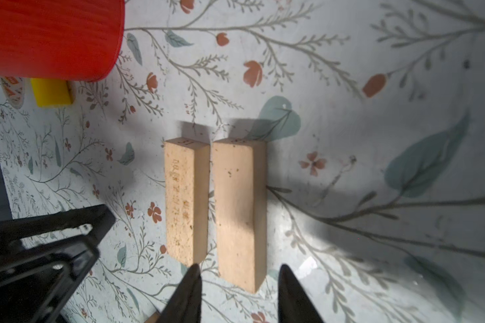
Operator: distance left right from fingers to the red pencil cup?
Robot: Left: 4.3 in.
Operator: how should the end effector move to reach the plain tan plank near column 239, row 156, relative to itself
Robot: Right: 0.0 in, up: 1.5 in, forward: 1.2 in.
Operator: Give the up/down error between the gripper's forward axis and the red pencil cup, measured in the wrist camera view.
Robot: Up: 3.7 in.
Operator: Depth to the red pencil cup, please.
Robot: 4.7 in.
